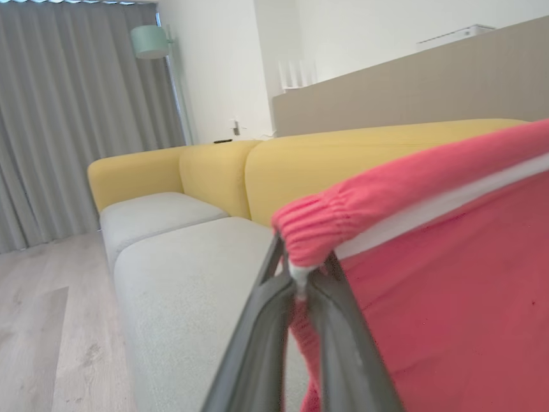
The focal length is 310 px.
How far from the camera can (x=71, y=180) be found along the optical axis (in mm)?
2956

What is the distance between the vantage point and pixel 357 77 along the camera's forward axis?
1147 mm

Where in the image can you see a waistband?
(464, 191)

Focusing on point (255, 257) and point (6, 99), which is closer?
point (255, 257)

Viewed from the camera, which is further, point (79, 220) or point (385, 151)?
point (79, 220)

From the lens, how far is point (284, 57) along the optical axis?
1.720 m

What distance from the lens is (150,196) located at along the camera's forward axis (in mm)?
2310

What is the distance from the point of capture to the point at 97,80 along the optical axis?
297.2 centimetres

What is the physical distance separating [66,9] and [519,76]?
3.492 meters

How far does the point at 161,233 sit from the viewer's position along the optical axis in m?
1.363

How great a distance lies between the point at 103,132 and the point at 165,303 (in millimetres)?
2818

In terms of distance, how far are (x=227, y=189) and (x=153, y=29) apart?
6.056ft

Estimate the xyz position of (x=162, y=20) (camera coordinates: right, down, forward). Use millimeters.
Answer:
(-1074, -1791, 3073)

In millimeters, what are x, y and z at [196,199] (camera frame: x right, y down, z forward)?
(-499, -41, 2058)

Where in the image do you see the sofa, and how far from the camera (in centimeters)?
[177, 273], 88.0 centimeters

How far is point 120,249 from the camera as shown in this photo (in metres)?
1.331

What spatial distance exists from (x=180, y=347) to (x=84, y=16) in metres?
3.374

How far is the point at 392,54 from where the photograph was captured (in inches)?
50.60

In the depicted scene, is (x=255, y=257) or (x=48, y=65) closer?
(x=255, y=257)
